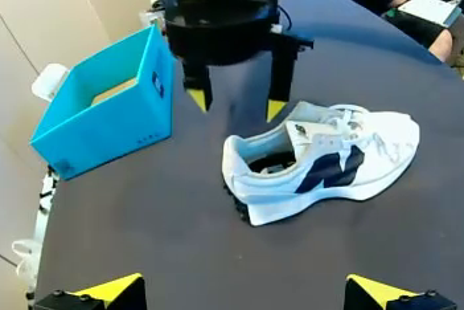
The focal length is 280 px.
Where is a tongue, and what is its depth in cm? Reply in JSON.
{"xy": [300, 133], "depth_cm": 32.4}
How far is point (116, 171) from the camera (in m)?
0.54
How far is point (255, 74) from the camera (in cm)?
62.2
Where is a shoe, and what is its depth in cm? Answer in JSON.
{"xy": [348, 153], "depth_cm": 32.7}
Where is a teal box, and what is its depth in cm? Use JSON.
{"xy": [78, 137], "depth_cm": 49.9}
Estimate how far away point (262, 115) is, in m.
0.53
